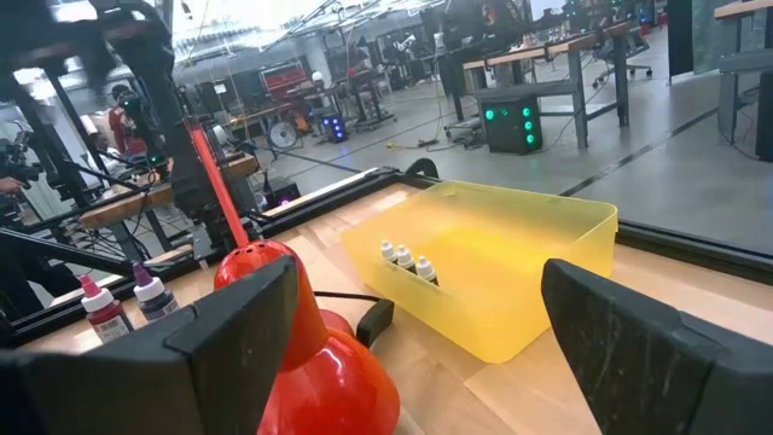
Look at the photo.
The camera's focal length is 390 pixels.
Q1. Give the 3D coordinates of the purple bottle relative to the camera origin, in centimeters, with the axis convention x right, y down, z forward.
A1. [-25.2, 8.9, 42.9]

